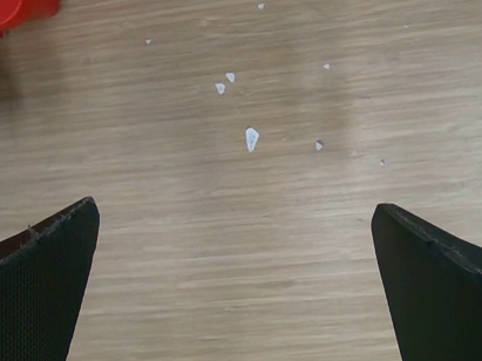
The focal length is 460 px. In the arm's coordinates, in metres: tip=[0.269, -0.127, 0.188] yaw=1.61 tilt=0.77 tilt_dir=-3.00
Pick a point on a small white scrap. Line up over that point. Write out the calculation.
Small white scrap: pixel (252, 136)
Spot straight below the gripper: (266, 152)
Gap right in the picture ≈ -0.010 m
Gap up in the picture ≈ 0.011 m
Picture right, in the arm's axes = (cos(yaw), sin(yaw)) = (cos(1.61), sin(1.61)) = (-0.039, 0.999)
Picture up, in the arm's axes = (-sin(yaw), cos(yaw)) = (-0.999, -0.039)
Move = gap right × picture right + gap up × picture up = -0.010 × (-0.039, 0.999) + 0.011 × (-0.999, -0.039) = (-0.011, -0.010) m
Goal = tip + move = (0.269, -0.127) + (-0.011, -0.010) = (0.258, -0.137) m
Length of the move = √((-0.011)² + (-0.010)²) = 0.015 m
Lined up before moving (within 0.02 m)? 0.015 < 0.02, so yes
